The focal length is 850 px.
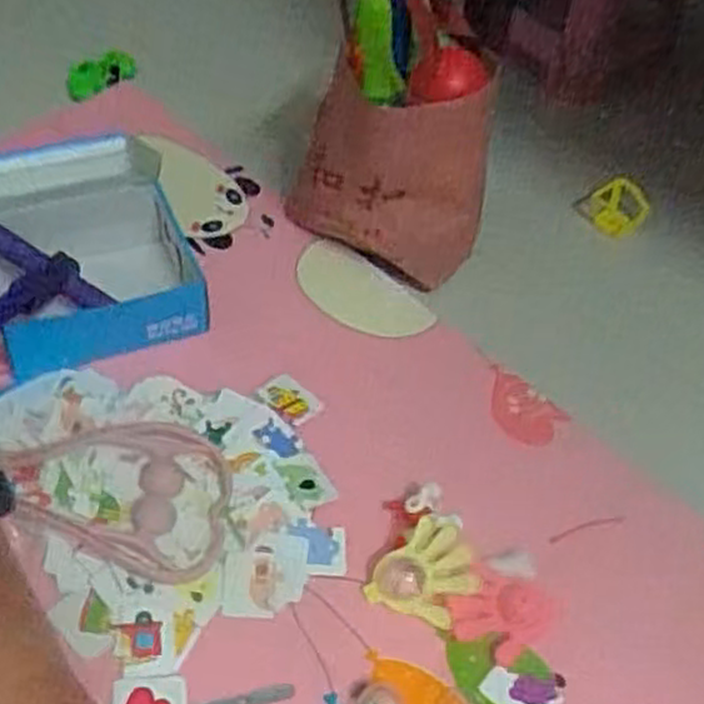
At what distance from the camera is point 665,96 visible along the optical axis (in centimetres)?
130.1

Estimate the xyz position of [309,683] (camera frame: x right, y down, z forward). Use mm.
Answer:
(-40, 311, 752)

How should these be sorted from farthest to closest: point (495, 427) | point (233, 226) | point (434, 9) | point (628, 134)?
point (628, 134)
point (233, 226)
point (434, 9)
point (495, 427)

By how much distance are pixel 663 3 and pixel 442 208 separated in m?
0.41

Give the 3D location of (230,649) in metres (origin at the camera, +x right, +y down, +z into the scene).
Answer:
(-0.116, 0.284, 0.765)

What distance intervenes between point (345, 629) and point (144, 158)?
68.1 centimetres

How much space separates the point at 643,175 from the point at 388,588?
821mm

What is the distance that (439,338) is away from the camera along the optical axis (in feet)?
3.52

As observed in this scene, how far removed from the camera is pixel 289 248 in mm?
1177

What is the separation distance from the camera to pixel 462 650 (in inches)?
30.89

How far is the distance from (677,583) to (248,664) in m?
0.46

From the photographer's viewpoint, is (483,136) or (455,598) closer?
(455,598)

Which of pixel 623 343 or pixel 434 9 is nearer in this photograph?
pixel 434 9

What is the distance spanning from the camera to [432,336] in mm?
1071

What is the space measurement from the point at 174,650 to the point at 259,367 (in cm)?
38.8

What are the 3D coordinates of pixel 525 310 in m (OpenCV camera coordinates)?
(0.251, -0.050, 1.307)

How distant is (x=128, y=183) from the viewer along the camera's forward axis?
111.7 centimetres

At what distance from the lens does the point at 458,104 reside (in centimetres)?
100.3

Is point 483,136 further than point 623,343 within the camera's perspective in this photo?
No

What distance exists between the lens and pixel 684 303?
1.24m

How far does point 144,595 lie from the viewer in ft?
2.54

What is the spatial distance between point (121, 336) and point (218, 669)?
41.0cm

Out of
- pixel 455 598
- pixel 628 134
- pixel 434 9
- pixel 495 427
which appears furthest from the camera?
pixel 628 134
